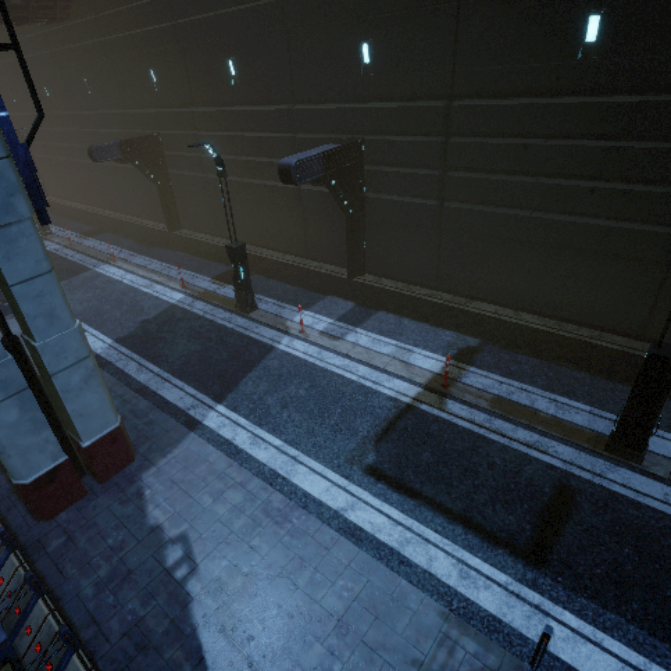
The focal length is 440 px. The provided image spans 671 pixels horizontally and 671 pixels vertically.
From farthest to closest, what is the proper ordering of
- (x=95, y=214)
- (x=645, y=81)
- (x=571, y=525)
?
(x=95, y=214), (x=645, y=81), (x=571, y=525)

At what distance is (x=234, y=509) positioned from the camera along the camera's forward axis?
8642 mm

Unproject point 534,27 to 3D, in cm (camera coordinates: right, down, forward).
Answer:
(469, -739, 1123)

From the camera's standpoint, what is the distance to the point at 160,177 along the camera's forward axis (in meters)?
22.0

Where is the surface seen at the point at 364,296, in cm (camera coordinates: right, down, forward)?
(96, -138, 1601)

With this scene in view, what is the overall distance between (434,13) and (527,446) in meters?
11.4

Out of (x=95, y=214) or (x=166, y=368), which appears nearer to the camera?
(x=166, y=368)

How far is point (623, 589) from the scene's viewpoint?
732 centimetres

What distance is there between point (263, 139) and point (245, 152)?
1.29 metres

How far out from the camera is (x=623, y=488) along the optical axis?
29.2ft

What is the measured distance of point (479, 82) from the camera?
12438 mm

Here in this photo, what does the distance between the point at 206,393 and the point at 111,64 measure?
64.7ft

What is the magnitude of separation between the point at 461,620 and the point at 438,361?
671cm

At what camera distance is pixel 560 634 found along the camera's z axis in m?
6.78

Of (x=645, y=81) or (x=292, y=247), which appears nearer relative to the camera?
(x=645, y=81)

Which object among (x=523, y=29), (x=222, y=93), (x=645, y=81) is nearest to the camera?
(x=645, y=81)

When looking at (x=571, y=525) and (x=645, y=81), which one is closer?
(x=571, y=525)

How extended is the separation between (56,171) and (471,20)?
31082 mm

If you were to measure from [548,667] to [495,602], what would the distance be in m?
0.97

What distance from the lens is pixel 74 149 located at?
27.4 m

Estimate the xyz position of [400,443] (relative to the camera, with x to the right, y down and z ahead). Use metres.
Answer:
(1.40, 2.40, 10.01)

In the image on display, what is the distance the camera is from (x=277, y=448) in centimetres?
999

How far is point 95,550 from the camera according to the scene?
791cm
